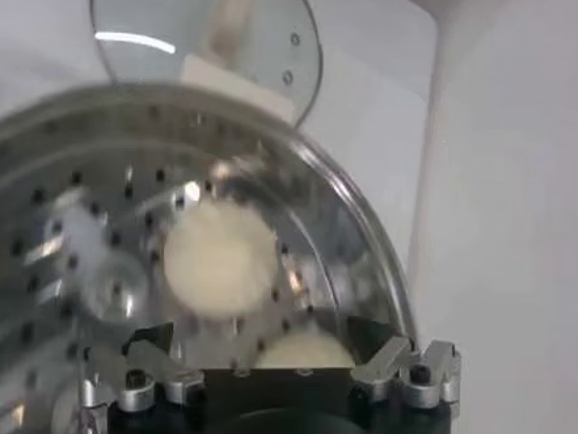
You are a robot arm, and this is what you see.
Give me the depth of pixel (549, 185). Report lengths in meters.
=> 0.481 m
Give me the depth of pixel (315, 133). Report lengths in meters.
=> 0.547 m
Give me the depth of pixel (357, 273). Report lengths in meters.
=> 0.301 m
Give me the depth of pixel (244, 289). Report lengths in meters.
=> 0.213 m
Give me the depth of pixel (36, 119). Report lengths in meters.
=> 0.214 m
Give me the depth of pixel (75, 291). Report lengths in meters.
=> 0.244 m
